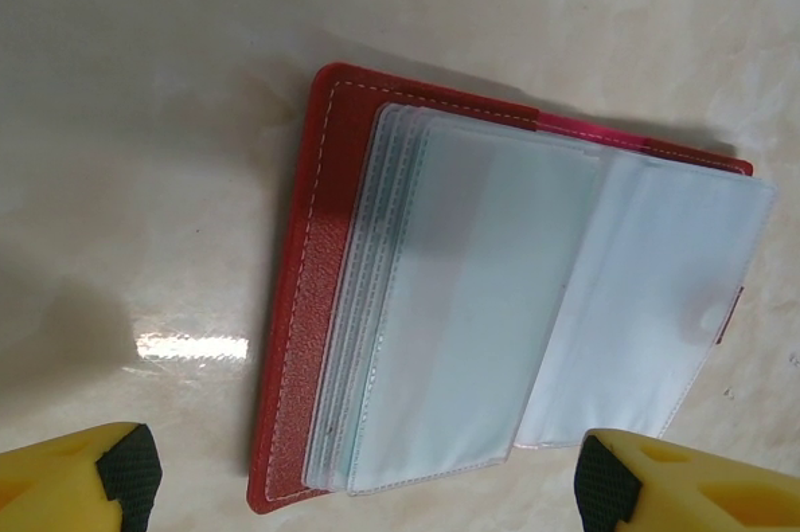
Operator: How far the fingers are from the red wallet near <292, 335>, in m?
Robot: 0.031
